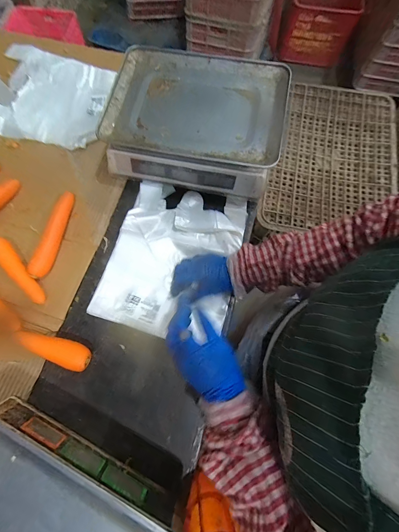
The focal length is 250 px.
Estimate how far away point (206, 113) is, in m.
0.452
